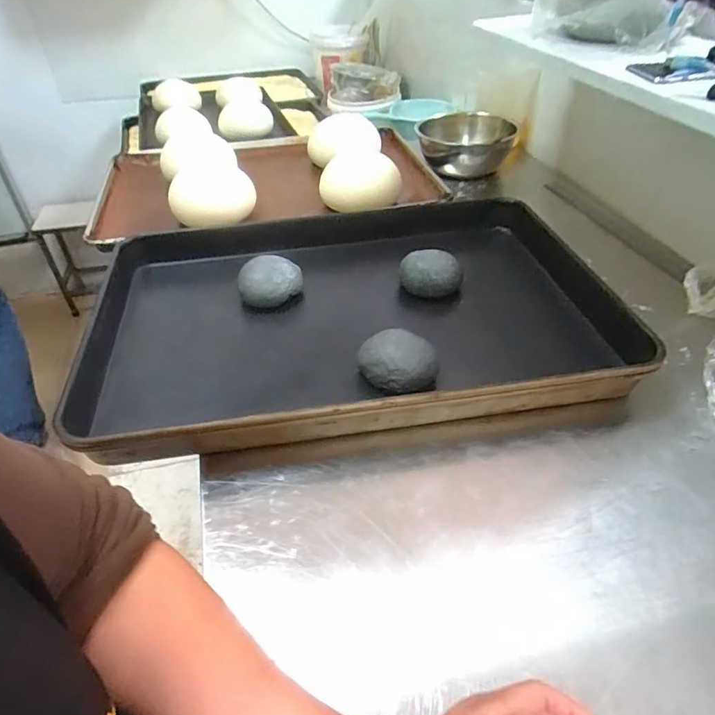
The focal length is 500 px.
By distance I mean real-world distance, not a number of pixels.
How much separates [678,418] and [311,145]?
82.1 cm

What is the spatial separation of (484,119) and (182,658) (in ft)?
3.538

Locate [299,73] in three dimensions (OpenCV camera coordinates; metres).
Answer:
(-0.210, -0.999, 1.834)

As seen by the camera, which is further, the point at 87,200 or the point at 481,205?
the point at 87,200

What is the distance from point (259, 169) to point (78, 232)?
1356 mm

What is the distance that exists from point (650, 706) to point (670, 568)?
0.365 ft

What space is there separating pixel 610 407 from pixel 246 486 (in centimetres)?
38.7

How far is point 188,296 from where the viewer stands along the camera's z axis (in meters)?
0.728

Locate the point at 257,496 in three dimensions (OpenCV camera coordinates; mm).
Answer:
(-92, 128, 452)

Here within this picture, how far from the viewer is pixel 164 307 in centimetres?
70.8

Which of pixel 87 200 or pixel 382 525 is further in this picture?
pixel 87 200

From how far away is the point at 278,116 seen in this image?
1.439 metres

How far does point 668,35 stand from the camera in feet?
2.060

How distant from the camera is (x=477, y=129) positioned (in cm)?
104.2

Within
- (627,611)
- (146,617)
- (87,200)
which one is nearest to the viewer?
(146,617)

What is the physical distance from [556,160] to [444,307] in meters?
0.578

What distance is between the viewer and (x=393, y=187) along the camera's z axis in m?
0.919

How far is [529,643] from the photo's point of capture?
0.359 m

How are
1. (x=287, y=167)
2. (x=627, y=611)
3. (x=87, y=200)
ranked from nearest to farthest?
(x=627, y=611) < (x=287, y=167) < (x=87, y=200)

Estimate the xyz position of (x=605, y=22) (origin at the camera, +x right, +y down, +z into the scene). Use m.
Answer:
(0.315, -0.426, 0.681)

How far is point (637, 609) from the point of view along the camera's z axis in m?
0.377

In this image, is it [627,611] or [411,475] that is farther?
[411,475]

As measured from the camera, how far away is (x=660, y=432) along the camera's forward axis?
0.505 meters
